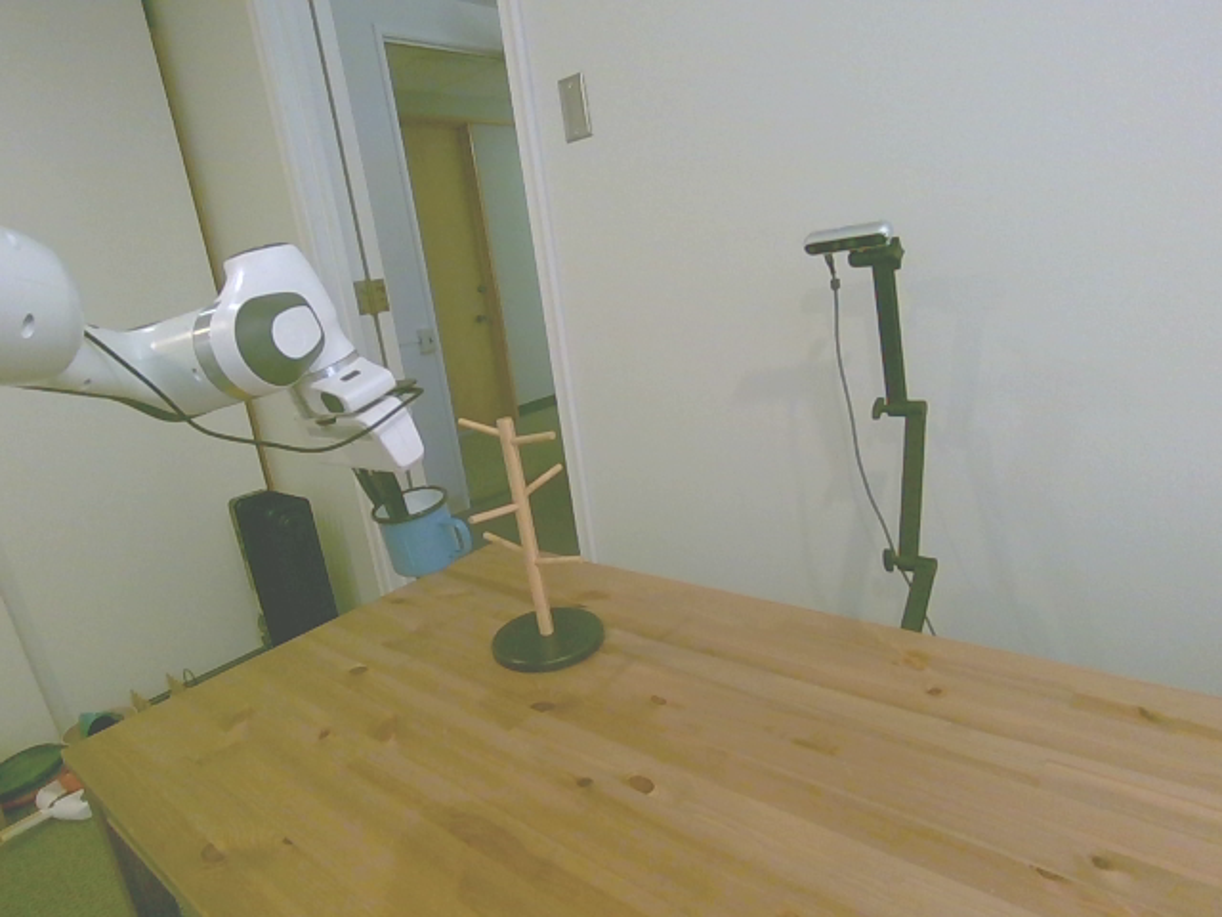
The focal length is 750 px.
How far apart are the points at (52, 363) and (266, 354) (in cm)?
18.8
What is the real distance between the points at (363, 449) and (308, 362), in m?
0.128
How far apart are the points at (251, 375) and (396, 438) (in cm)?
15.5
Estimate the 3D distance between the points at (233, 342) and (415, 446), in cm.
20.5
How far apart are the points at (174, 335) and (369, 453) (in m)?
0.218
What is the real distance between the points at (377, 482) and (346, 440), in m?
0.061
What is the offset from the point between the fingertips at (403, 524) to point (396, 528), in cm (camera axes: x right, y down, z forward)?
-0.6, 0.4, -1.1
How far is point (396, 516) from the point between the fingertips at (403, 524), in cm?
2.3
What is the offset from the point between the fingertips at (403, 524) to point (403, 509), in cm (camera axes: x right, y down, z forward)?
0.4, -1.9, -1.3
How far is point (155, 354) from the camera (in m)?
0.701
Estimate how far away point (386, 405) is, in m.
0.791
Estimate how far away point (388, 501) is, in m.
0.884
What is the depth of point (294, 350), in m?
0.715
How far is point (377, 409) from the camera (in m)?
0.784
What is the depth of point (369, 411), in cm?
78.0
